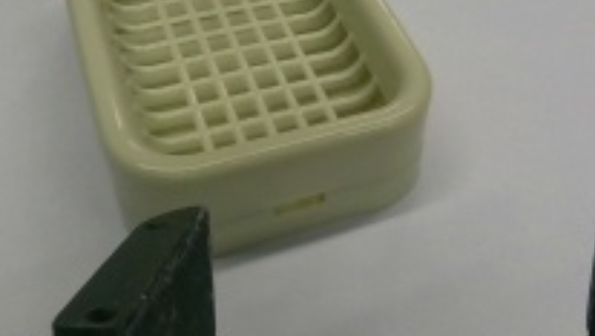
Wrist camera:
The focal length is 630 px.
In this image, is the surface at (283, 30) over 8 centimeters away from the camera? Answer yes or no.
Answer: yes
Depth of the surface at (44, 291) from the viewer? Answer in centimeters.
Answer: 15.7
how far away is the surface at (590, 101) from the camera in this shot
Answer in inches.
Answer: 8.0
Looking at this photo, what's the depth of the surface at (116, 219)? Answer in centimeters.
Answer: 17.1
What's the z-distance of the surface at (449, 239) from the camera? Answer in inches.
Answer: 6.6
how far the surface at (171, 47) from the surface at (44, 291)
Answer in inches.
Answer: 3.1
